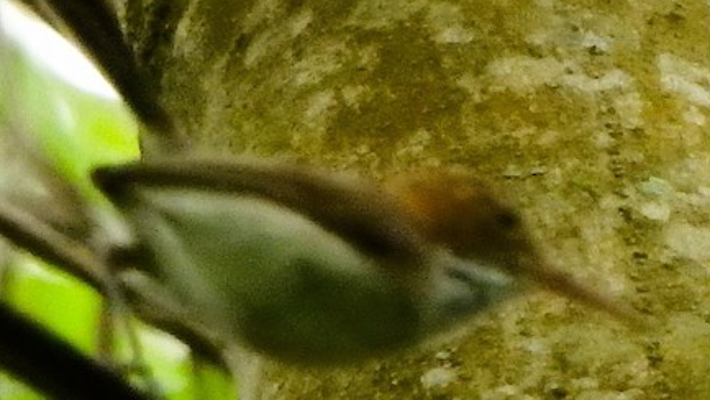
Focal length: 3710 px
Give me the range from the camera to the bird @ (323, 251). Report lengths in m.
0.501m
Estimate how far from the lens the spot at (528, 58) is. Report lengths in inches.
20.3in
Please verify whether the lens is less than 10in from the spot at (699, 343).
no
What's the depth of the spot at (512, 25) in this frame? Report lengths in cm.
51.8cm
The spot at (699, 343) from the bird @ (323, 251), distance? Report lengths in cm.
5.2cm
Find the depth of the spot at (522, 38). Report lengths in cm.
51.6cm
